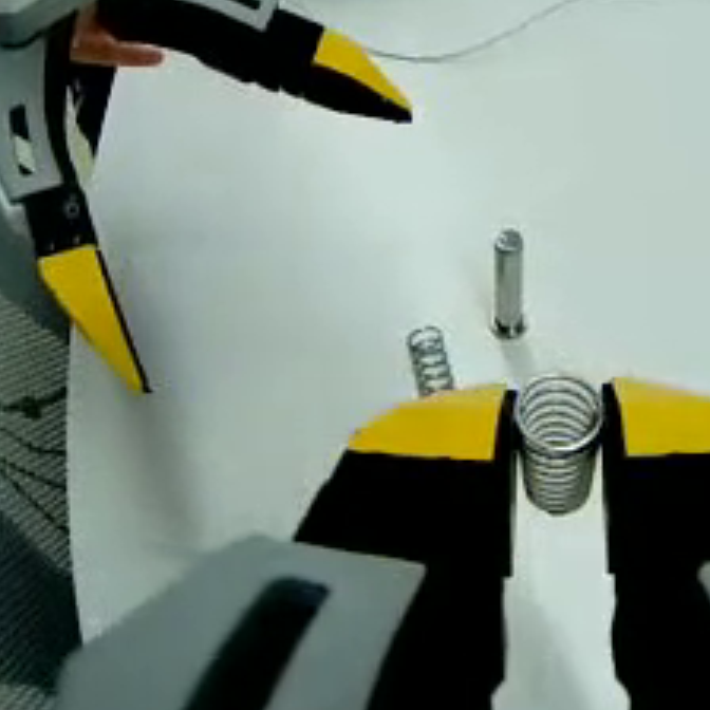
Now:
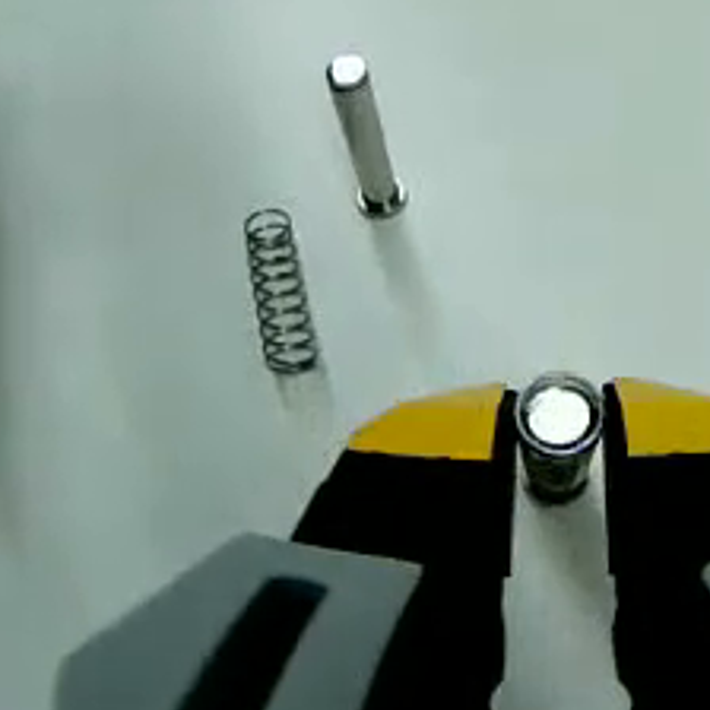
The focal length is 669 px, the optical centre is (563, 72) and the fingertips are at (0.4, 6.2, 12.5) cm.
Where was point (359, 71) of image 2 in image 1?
[517, 239]
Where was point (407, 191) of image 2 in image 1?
[528, 319]
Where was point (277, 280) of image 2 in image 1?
[436, 379]
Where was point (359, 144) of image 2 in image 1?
[506, 286]
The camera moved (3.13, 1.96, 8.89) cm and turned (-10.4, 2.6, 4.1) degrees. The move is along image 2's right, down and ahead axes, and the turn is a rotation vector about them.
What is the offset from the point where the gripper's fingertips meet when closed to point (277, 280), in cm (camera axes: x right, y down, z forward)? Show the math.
In image 1: (436, 379)
Lens distortion: too large to triangulate
Estimated depth ≈ 17.6 cm
Right of the camera ≈ -8.3 cm
Down from the camera ≈ 6.1 cm
Offset = (right, down, depth) - fingertips = (-8.3, 6.1, 17.6) - (0.4, 6.2, 12.5) = (-8.7, -0.1, 5.1) cm
Is that point where the fingertips would close? no
